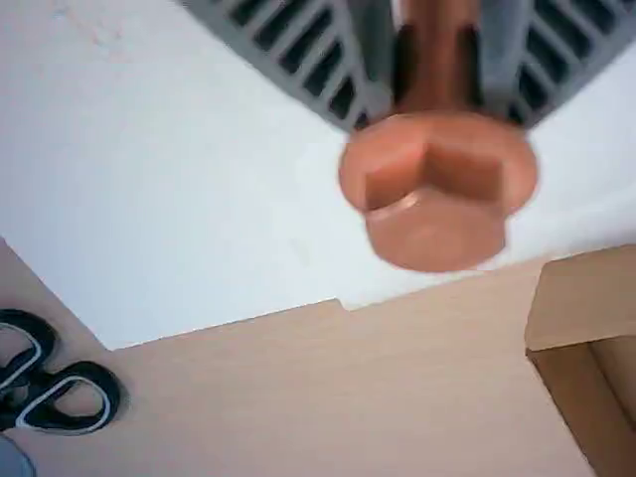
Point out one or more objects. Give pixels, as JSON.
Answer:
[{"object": "copper bolt", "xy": [437, 190]}]

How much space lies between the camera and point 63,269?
248 millimetres

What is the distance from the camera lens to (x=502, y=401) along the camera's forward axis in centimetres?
28.2

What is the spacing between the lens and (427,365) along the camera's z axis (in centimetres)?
28.1

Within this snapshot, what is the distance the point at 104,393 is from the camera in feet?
0.724

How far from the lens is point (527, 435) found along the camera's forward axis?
28.3 centimetres
